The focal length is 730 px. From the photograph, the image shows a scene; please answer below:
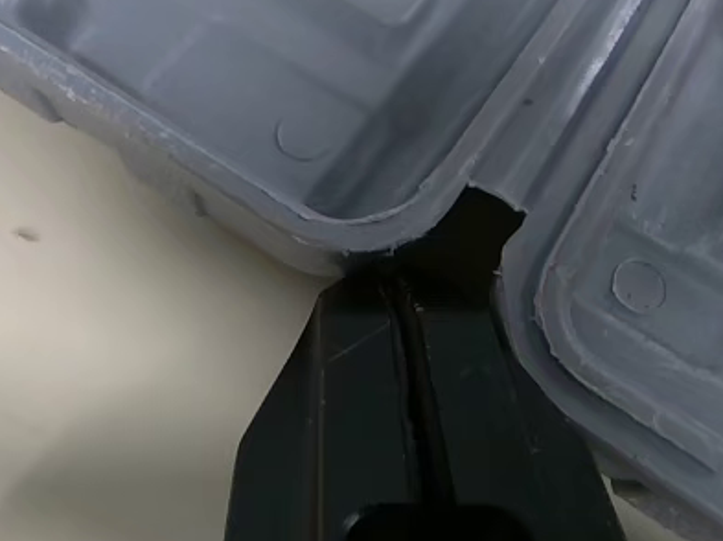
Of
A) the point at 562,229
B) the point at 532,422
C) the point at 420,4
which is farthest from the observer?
the point at 420,4

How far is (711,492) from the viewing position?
7.9 cm

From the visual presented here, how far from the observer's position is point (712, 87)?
0.110 metres

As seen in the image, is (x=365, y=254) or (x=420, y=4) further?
(x=420, y=4)

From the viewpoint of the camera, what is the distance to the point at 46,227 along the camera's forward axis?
3.79 inches

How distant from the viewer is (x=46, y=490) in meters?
0.089

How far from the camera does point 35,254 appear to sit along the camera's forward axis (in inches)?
3.77

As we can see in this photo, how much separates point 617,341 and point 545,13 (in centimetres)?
5.1

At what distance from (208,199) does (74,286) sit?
2.3 cm

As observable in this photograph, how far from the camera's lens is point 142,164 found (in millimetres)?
93

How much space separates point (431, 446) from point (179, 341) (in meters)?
0.045

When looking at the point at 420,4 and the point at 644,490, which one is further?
the point at 420,4

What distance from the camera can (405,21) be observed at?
11.1cm

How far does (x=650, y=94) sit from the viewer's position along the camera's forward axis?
3.88 inches

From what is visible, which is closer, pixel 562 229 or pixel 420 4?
pixel 562 229

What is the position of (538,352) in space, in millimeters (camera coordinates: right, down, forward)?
(20, 9, 82)

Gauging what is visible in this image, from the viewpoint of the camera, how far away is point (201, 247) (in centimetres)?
9.6

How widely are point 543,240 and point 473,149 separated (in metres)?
0.014

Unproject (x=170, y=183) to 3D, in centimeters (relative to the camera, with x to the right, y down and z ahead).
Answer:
(-2.5, -1.1, 9.2)

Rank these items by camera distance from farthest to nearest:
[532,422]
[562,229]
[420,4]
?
[420,4] > [562,229] > [532,422]

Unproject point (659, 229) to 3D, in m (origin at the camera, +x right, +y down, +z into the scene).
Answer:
(0.040, -0.006, 0.100)

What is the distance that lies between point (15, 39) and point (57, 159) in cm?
1.7

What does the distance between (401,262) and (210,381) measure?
31 mm
